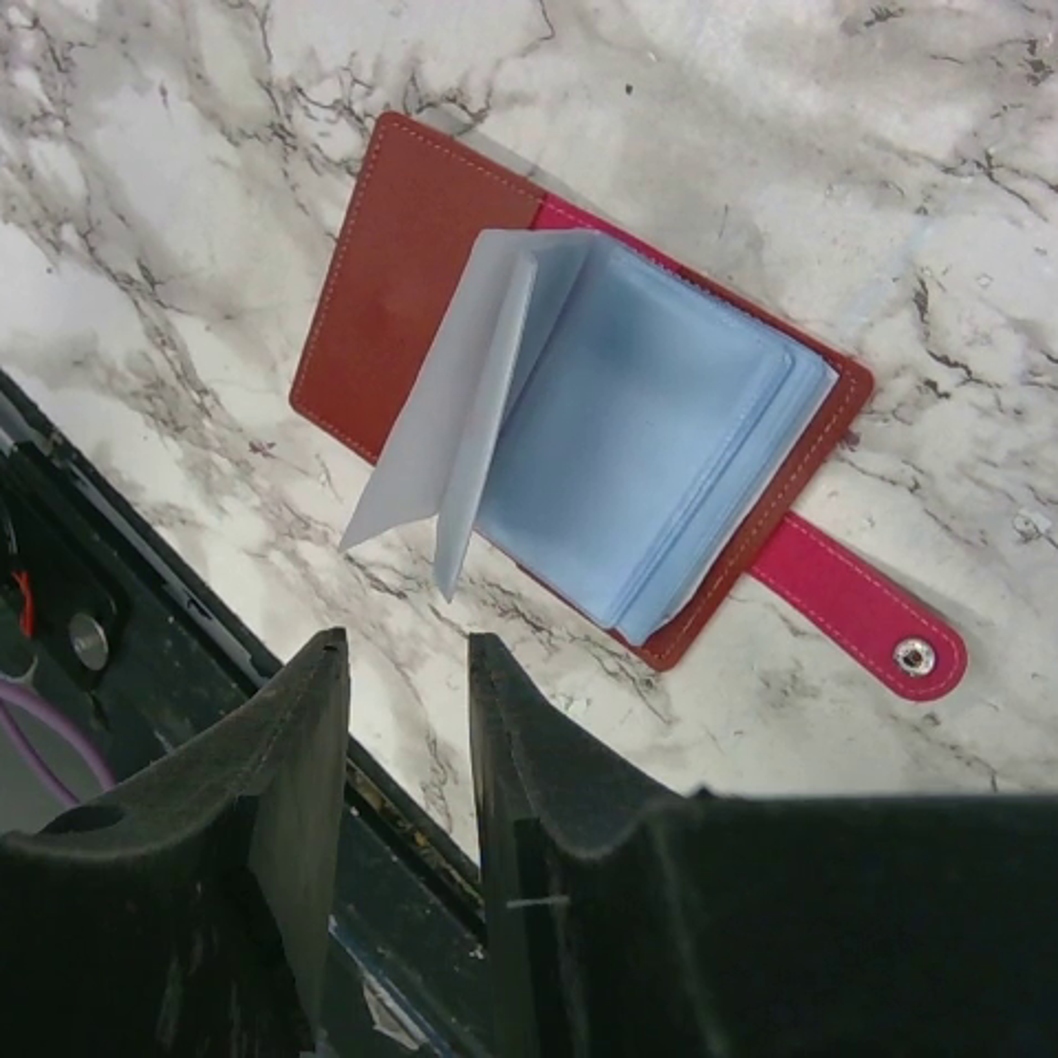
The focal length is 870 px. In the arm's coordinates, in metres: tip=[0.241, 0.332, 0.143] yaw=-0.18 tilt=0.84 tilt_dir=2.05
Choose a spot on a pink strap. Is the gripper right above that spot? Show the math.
Pink strap: pixel (878, 622)
Where the gripper would land: (657, 520)
Gap right in the image ≈ 0.058 m
Gap up in the image ≈ -0.021 m
Image right, in the arm's axes = (cos(yaw), sin(yaw)) = (cos(-0.18), sin(-0.18)) = (0.984, -0.179)
Image up, in the arm's axes = (-sin(yaw), cos(yaw)) = (0.179, 0.984)
Move = gap right × image right + gap up × image up = 0.058 × (0.984, -0.179) + (-0.021) × (0.179, 0.984) = (0.053, -0.031) m
Target = tip + move = (0.241, 0.332) + (0.053, -0.031) = (0.294, 0.301) m
Length of the move = √(0.053² + (-0.031)²) = 0.061 m
Lined up (within 0.02 m)? 0.061 ≥ 0.02, so no
